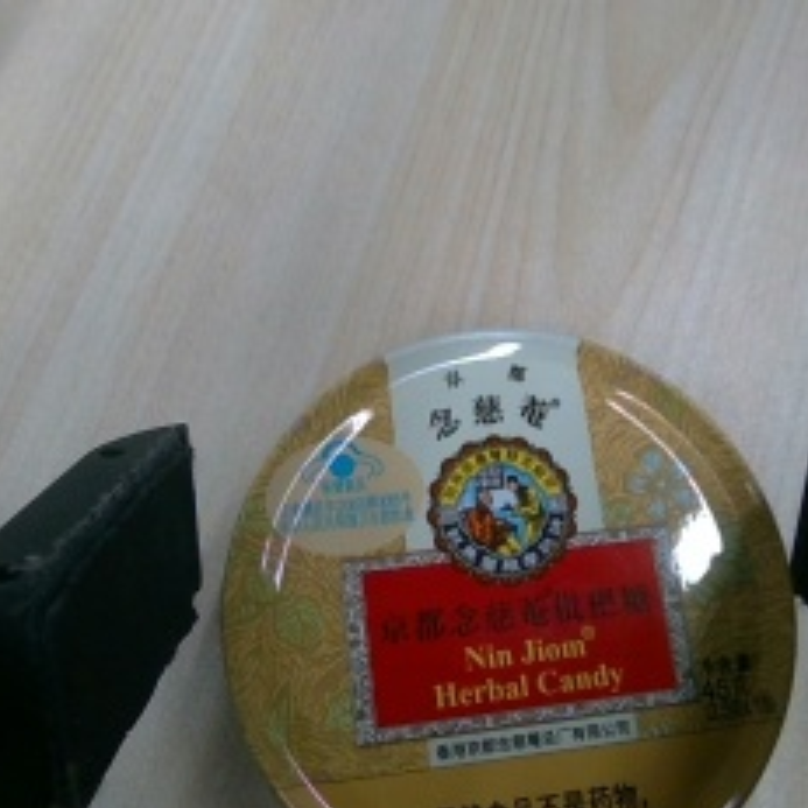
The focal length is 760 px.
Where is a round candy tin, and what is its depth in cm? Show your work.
Position in the image: (508, 610)
Endpoints: (225, 585), (788, 585)
Span in the image = 788 - 225 = 563 px
Physical span ≈ 6.9 cm
Depth = focal length · physical span / span in the image = 760 · 6.9 / 563 = 9.3 cm
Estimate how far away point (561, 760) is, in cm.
8.8
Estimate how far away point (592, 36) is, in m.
0.14
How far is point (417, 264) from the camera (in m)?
0.13
